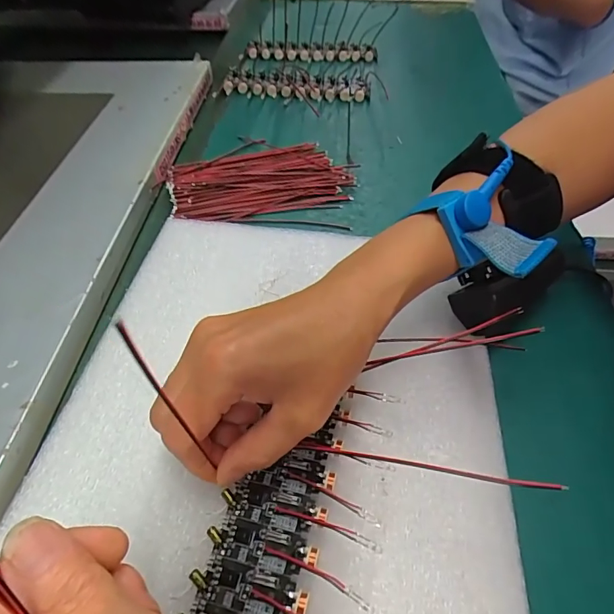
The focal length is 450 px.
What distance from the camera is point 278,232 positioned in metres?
0.318

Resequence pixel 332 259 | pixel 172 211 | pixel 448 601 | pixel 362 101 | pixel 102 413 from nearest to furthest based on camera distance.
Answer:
pixel 448 601 < pixel 102 413 < pixel 332 259 < pixel 172 211 < pixel 362 101

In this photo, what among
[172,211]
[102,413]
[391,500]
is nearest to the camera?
[391,500]

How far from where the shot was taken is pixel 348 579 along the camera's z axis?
0.177m

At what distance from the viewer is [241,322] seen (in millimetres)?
177

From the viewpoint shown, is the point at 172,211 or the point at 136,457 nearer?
the point at 136,457

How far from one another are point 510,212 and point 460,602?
17.2cm

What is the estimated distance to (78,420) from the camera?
223 millimetres

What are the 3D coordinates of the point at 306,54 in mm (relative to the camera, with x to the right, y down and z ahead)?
(-1, -317, 559)

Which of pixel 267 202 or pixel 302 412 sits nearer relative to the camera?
pixel 302 412

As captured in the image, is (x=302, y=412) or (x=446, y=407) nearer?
(x=302, y=412)

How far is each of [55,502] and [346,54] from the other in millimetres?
562

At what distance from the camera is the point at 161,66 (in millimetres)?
502

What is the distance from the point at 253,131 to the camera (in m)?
0.427

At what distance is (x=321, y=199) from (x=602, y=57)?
90.3 cm

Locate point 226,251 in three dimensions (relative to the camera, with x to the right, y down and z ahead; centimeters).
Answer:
(-5.6, -3.8, 30.7)

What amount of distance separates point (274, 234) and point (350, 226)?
6.1 cm

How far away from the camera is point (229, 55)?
21.64 inches

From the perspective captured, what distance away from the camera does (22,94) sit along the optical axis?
454mm

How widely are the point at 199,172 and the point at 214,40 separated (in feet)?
1.272

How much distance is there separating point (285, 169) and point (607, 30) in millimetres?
831

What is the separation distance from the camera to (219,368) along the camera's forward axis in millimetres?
161

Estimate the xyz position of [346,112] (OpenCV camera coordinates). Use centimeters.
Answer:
(4.1, -20.1, 46.1)
